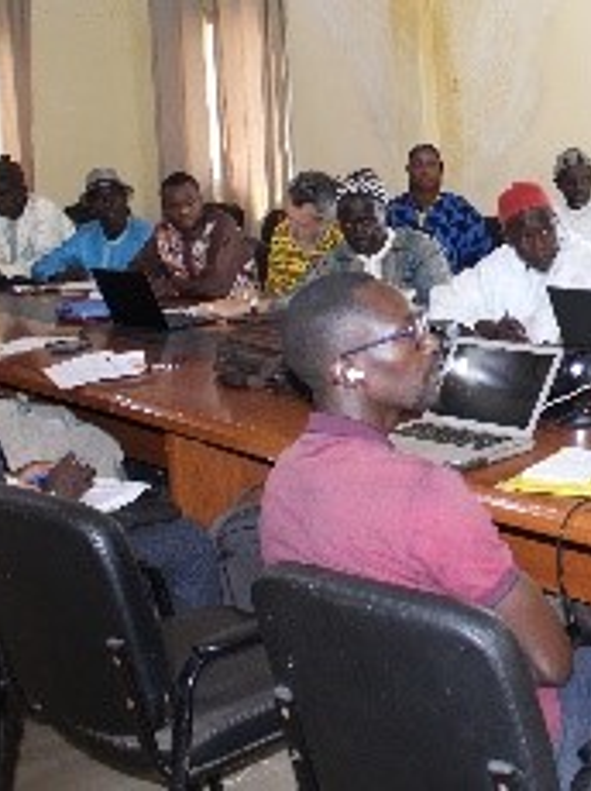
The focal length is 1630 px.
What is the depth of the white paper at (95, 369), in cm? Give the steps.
Endpoints: (46, 376), (145, 357)
Physical size ≈ 28.0 cm
Size in pixels = √((145 - 46)² + (376 - 357)²) = 101 px
Distance from the camera = focal length · physical size / size in pixels = 1630 · 28.0 / 101 = 451.9 cm
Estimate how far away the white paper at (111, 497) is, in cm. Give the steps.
Endpoints: (80, 502), (150, 486)
Physical size ≈ 16.6 cm
Size in pixels = √((150 - 80)² + (502 - 486)²) = 72 px
Distance from the camera = focal length · physical size / size in pixels = 1630 · 16.6 / 72 = 375.8 cm
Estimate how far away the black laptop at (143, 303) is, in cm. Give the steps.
Endpoints: (91, 270), (193, 322)
Physical size ≈ 36.8 cm
Size in pixels = √((193 - 91)² + (322 - 270)²) = 114 px
Distance from the camera = focal length · physical size / size in pixels = 1630 · 36.8 / 114 = 526.2 cm
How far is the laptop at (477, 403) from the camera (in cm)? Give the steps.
Endpoints: (496, 341), (452, 468)
Physical size ≈ 27.8 cm
Size in pixels = √((496 - 452)² + (468 - 341)²) = 134 px
Distance from the camera = focal length · physical size / size in pixels = 1630 · 27.8 / 134 = 338.2 cm
